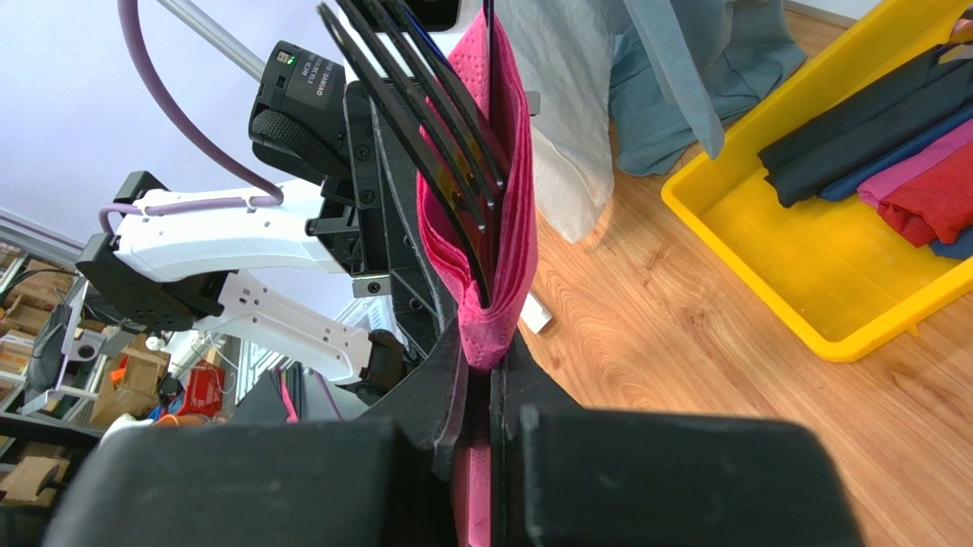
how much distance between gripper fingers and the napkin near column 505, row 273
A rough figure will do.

About 0.05 meters.

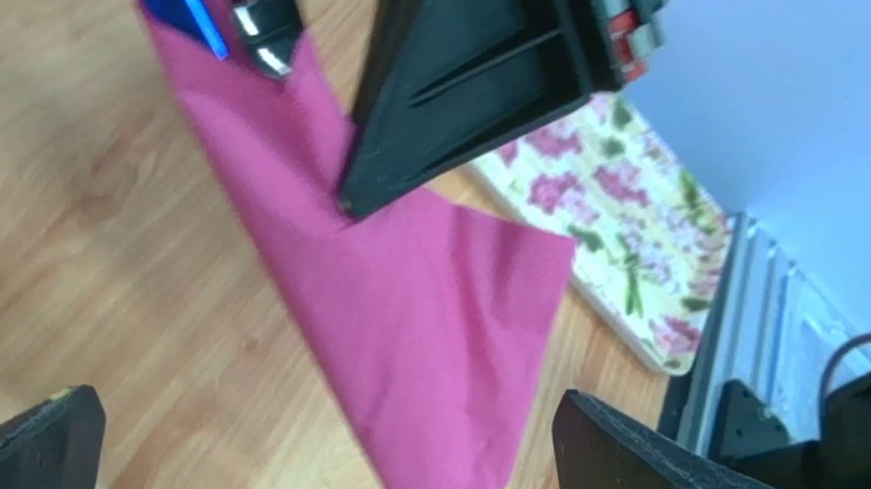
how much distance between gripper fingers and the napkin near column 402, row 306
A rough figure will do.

About 0.11 meters.

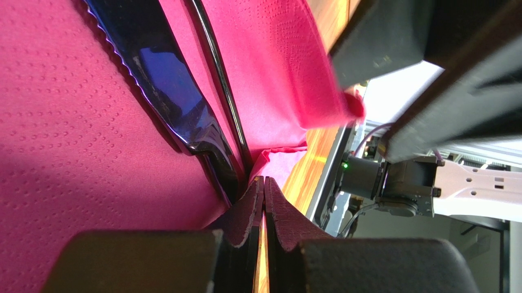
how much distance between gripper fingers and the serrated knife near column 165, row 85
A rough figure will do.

About 0.09 meters.

